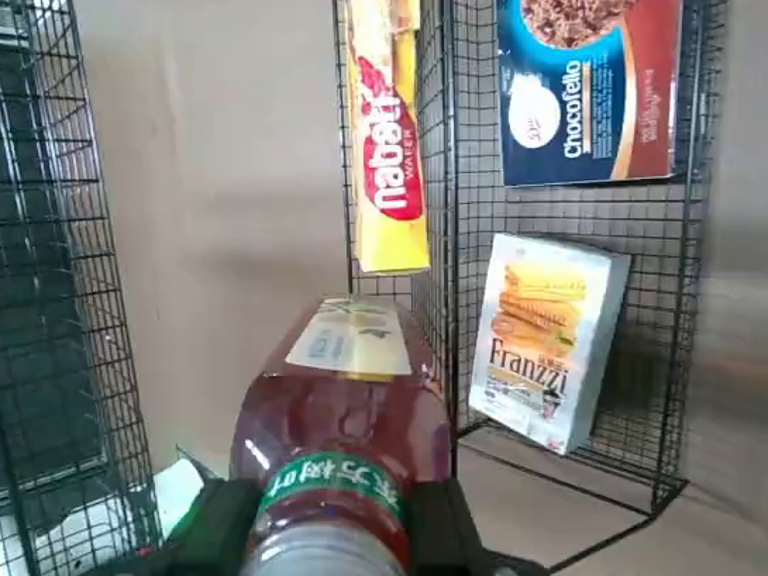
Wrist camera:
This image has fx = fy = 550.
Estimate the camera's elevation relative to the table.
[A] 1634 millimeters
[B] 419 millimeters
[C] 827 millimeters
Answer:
B
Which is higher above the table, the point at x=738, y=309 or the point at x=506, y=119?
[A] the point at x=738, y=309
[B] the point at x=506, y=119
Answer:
B
